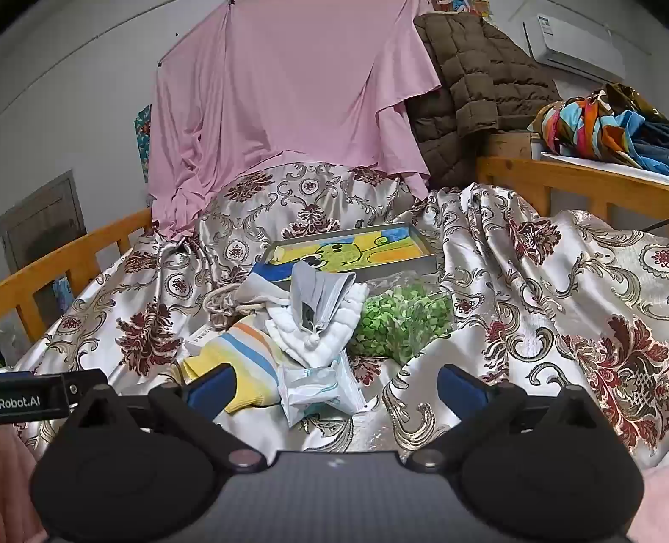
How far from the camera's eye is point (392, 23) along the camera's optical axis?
3.430 ft

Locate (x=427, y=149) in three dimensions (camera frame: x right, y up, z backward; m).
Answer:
(0.296, 0.398, -0.929)

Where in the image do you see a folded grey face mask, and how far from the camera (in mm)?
[321,289], 374 mm

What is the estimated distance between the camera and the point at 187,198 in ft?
3.470

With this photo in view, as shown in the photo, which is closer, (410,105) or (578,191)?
(578,191)

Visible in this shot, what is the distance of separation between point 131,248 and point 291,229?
52.1cm

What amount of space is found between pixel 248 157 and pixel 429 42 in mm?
830

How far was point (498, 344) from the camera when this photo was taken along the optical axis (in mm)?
332

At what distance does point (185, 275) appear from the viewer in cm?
61.9

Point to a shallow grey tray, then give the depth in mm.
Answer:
(410,261), 544 mm

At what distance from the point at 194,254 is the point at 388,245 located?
481mm

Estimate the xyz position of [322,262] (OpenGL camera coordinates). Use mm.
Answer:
(-28, 19, -701)

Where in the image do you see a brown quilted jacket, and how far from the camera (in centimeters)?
[469, 82], 71.9 centimeters

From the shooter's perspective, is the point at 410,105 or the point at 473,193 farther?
the point at 410,105

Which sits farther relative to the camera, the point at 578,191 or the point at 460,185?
the point at 460,185

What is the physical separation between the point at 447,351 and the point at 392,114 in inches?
33.44

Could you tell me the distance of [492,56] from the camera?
0.763 meters

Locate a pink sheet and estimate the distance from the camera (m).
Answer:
(283, 94), 1.137 m

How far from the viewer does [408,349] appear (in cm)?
35.0

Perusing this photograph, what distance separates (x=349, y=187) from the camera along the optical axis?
34.10 inches

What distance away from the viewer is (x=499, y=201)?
62.1 cm

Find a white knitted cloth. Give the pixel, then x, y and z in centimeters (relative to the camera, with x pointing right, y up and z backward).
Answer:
[329, 331], at (-0.6, -6.9, -35.5)
